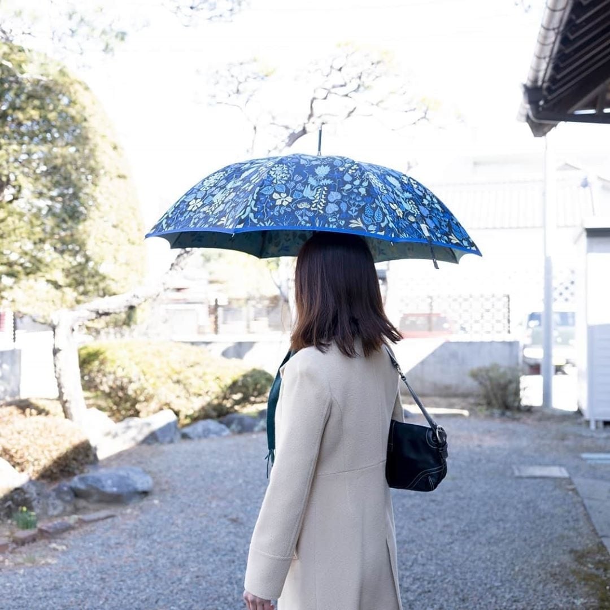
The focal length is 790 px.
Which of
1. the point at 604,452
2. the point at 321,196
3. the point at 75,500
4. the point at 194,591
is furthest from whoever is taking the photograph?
the point at 604,452

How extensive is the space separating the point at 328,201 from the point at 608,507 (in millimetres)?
4841

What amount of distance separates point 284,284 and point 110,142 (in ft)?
21.0

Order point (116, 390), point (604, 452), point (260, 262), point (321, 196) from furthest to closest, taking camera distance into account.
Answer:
point (260, 262) > point (116, 390) > point (604, 452) > point (321, 196)

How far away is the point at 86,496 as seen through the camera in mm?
6129

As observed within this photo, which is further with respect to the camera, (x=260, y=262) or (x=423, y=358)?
(x=260, y=262)

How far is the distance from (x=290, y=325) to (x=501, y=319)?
12277mm

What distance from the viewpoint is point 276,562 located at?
1.89 metres

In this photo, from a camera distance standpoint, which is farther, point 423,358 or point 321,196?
point 423,358

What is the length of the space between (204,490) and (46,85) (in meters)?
4.59

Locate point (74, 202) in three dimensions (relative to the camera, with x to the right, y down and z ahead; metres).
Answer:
(-2.59, -1.15, 8.85)

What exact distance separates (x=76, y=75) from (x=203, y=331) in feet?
28.6

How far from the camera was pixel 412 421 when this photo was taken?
34.2 ft

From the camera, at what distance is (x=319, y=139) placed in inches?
102

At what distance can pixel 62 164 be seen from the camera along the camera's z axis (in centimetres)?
845

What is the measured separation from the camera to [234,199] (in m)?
2.39

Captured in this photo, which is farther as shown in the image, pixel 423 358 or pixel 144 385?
pixel 423 358

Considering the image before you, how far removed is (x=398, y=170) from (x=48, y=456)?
4741 mm

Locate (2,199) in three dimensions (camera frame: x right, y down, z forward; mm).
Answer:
(-3245, -1136, 8438)

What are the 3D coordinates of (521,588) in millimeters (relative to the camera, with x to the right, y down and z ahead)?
(1183, 1548, 4297)

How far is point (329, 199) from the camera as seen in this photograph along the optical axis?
2287 millimetres

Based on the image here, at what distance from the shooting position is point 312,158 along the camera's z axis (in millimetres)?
2480

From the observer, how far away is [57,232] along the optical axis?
8719 mm
